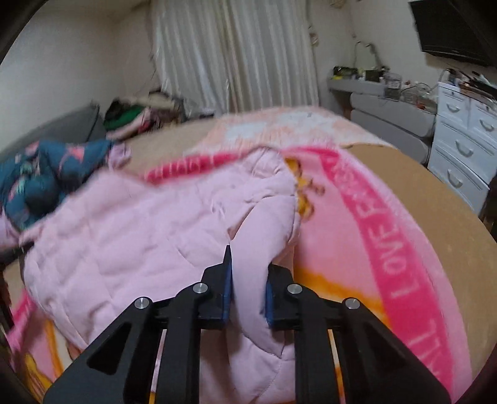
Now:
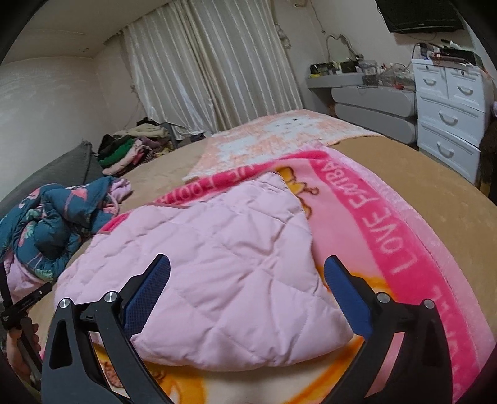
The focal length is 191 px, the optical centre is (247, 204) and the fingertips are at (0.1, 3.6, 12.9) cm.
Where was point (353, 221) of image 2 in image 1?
[357, 230]
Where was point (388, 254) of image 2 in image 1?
[390, 275]
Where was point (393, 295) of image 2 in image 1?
[386, 320]
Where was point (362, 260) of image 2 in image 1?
[361, 276]
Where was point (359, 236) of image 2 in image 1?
[362, 248]
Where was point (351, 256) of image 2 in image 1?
[350, 269]
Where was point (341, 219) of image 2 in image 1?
[345, 225]
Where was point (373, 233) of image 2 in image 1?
[377, 247]
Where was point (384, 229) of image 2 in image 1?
[389, 246]
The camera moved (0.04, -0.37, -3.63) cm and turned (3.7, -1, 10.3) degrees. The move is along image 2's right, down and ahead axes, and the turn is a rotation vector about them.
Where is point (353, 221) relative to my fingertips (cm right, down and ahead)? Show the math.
Same point in image 1: (357, 230)
Lens distortion: too large to triangulate
Depth ≈ 28.9 cm
Right of the camera ≈ 18.1 cm
Down from the camera ≈ 2.9 cm
Offset = (right, down, depth) - fingertips = (18.1, 2.9, 28.9) - (0.1, 3.6, 12.9) = (18.0, -0.7, 16.0) cm
Would closing now pinch that exact spot? no
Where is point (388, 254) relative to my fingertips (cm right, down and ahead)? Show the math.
Same point in image 1: (390, 275)
Lens distortion: too large to triangulate
Depth ≈ 21.1 cm
Right of the camera ≈ 20.3 cm
Down from the camera ≈ 7.2 cm
Offset = (right, down, depth) - fingertips = (20.3, 7.2, 21.1) - (0.1, 3.6, 12.9) = (20.2, 3.6, 8.2) cm
Would closing now pinch that exact spot? no
